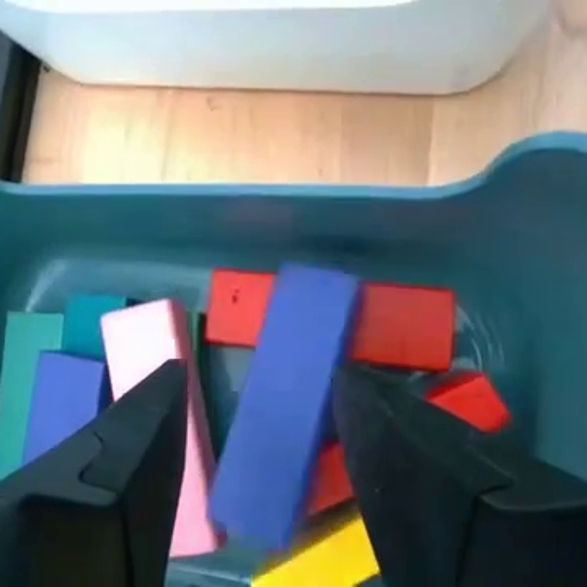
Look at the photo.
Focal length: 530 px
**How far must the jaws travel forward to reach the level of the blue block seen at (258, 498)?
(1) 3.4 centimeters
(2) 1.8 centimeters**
(2)

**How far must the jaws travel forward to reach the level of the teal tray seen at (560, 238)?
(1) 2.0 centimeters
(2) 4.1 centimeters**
(1)

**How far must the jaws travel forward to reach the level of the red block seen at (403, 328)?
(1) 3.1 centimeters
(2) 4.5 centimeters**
(2)

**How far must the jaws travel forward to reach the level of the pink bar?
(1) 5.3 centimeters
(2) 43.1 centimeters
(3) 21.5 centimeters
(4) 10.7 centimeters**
(1)

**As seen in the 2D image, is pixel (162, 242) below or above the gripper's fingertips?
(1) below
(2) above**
(2)

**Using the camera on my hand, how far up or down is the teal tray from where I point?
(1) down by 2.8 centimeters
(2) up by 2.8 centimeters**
(2)

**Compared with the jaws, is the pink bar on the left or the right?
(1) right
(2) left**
(2)

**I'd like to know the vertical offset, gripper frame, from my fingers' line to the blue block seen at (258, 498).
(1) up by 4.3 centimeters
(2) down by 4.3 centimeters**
(2)

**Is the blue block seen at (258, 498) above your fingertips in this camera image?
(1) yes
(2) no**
(2)

